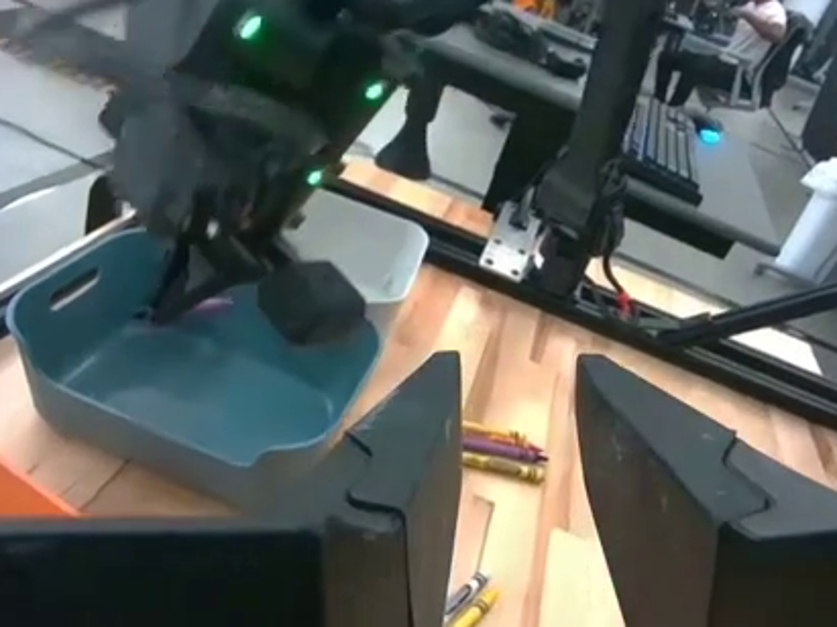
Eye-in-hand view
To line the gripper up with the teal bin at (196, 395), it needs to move 19.8 cm left.
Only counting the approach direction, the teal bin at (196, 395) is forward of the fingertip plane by 30.7 cm.
